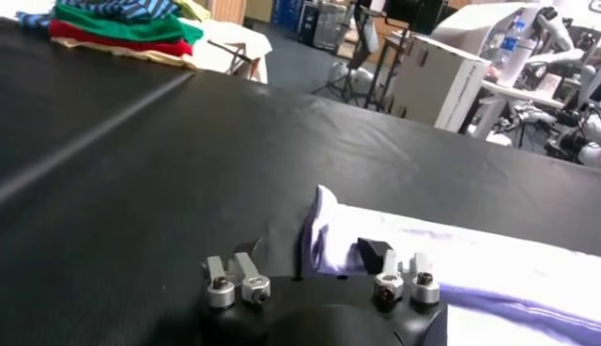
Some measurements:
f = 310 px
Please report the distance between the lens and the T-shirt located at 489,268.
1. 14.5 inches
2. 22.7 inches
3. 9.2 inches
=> 3. 9.2 inches
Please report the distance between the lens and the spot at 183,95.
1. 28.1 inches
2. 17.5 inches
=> 2. 17.5 inches
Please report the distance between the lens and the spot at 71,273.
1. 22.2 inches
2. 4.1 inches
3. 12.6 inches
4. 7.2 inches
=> 4. 7.2 inches
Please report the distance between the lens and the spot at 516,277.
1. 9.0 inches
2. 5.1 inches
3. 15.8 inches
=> 1. 9.0 inches
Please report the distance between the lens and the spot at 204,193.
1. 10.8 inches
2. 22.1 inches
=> 1. 10.8 inches
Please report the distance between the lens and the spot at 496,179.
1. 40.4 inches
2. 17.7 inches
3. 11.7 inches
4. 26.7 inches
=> 2. 17.7 inches
